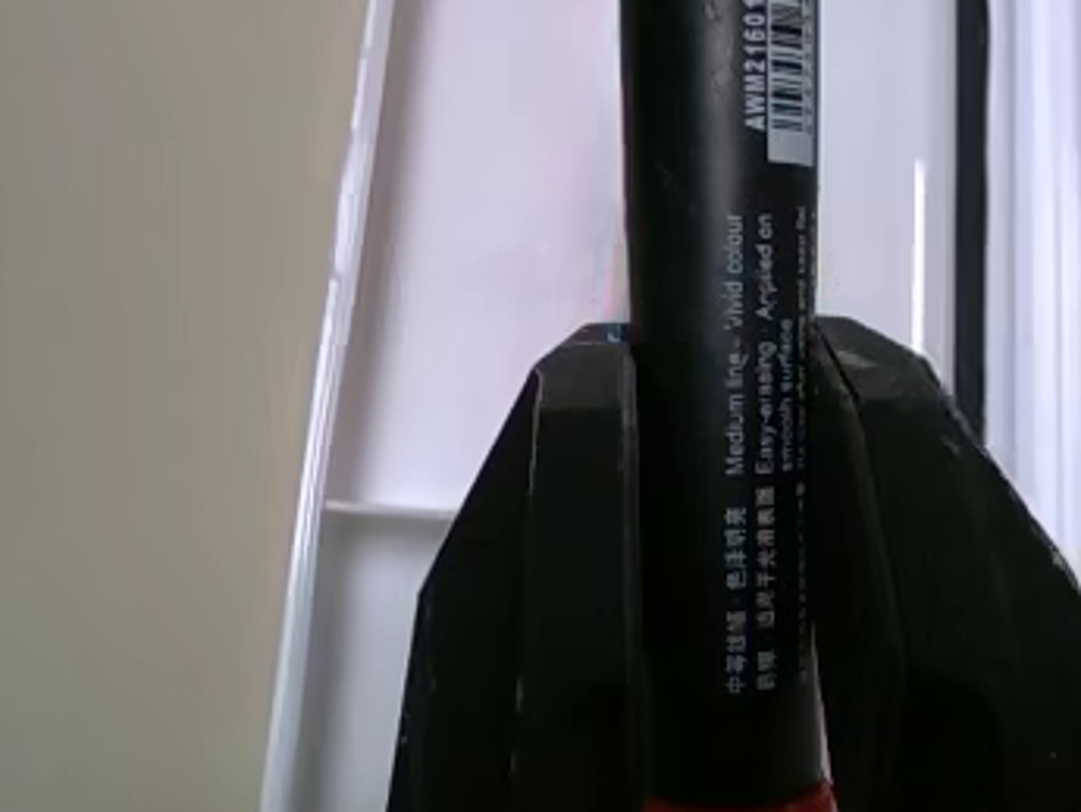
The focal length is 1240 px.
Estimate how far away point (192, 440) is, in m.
0.16
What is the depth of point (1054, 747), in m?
0.07
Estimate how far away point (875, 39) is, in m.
0.18
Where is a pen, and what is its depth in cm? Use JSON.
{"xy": [725, 167], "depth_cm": 10.9}
